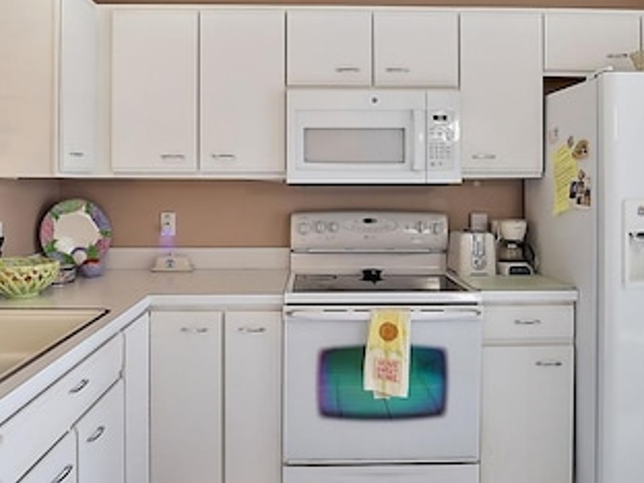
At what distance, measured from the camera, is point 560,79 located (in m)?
3.00

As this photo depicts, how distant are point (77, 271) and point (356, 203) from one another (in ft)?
4.54

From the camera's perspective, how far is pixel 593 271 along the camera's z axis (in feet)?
7.95

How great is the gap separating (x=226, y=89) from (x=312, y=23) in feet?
1.64

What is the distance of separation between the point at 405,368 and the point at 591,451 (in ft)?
2.68

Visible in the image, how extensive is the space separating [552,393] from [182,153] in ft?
6.31

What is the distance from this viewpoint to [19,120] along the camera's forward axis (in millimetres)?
2463

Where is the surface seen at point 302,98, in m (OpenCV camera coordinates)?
(-0.08, -0.65, 2.76)

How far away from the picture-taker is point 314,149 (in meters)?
2.80

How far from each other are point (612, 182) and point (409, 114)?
91 cm

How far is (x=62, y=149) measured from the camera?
251cm

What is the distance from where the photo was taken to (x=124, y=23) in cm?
281

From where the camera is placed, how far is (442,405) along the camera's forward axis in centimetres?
253

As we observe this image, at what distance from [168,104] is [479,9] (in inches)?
59.4

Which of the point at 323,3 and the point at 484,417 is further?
the point at 323,3

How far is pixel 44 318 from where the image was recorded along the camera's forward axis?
2.17 metres

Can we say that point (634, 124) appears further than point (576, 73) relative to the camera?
No

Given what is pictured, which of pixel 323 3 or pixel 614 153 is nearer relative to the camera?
pixel 614 153

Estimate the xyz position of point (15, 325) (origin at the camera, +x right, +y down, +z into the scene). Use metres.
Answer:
(-1.02, 0.27, 2.15)

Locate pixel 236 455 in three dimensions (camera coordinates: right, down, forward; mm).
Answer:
(-342, 859, 2616)

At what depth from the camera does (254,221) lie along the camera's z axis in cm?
321
